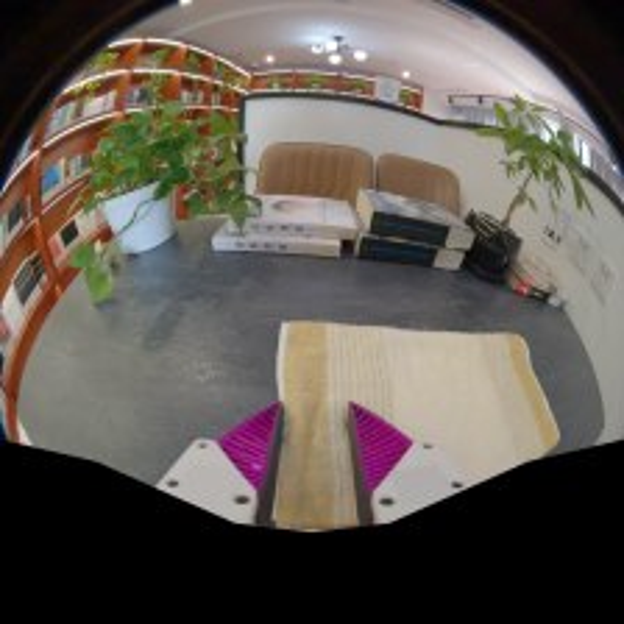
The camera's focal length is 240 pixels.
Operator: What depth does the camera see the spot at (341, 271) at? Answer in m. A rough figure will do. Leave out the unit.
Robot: 0.36
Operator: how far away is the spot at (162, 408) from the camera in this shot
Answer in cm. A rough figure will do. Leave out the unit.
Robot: 18
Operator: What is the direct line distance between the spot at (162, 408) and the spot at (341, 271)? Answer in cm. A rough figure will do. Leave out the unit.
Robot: 29
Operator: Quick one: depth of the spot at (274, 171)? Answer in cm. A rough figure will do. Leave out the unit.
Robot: 75
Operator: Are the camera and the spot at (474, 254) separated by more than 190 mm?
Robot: Yes
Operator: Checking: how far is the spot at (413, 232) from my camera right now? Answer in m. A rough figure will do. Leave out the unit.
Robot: 0.36
